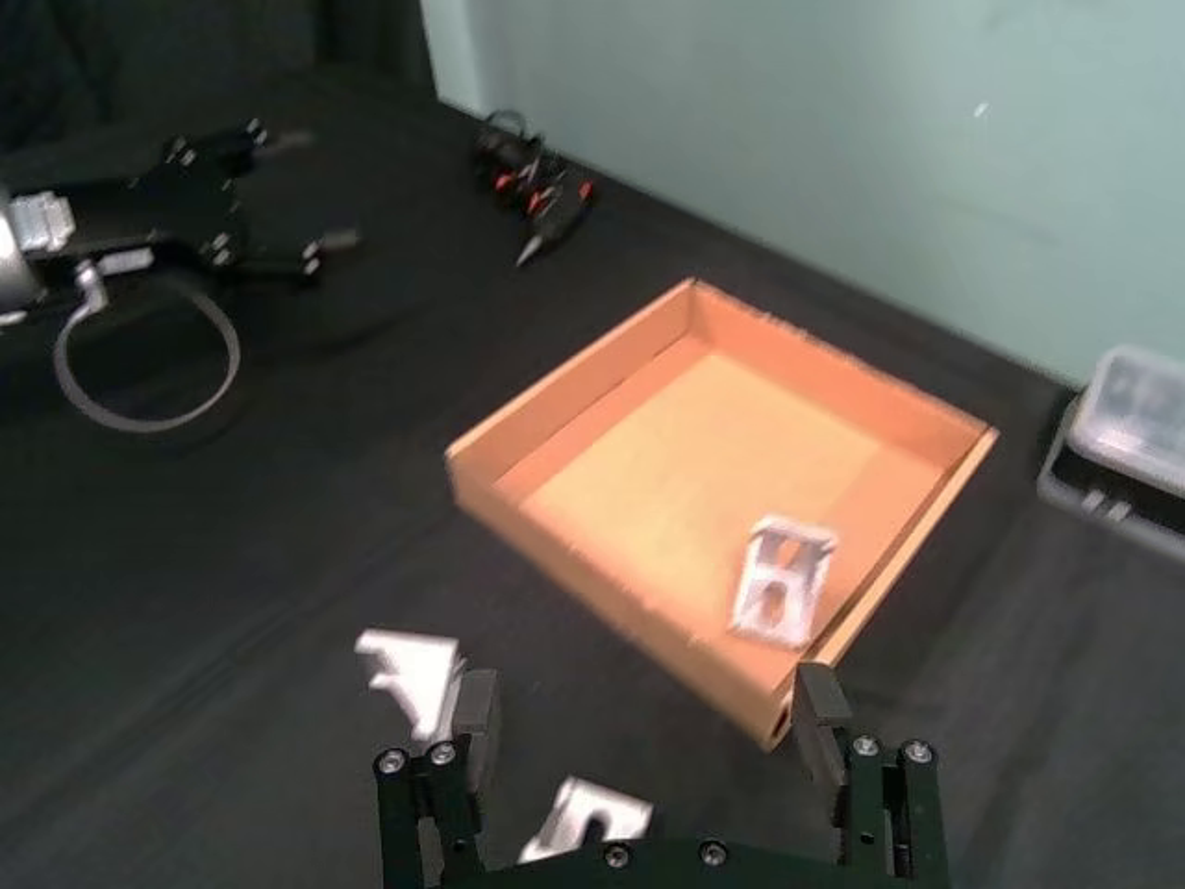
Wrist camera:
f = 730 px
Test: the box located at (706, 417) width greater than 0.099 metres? Yes.
